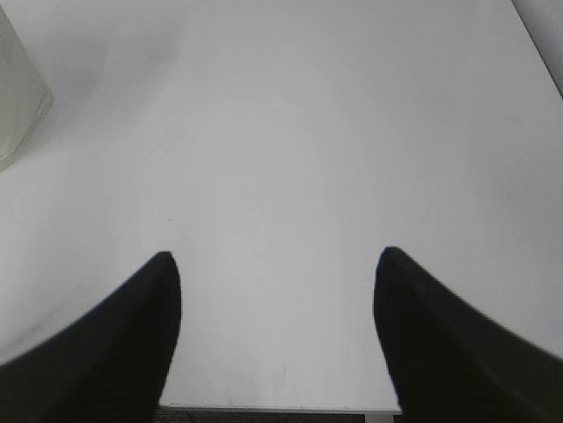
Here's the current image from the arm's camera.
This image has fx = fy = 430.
From the tips of the fingers, how far forward along the approach axis is the bag seen at (18, 98)?
Answer:
284 mm forward.
Relative to the gripper, how far over to the left or right is the bag seen at (18, 98)?
Answer:
Should be 221 mm left.
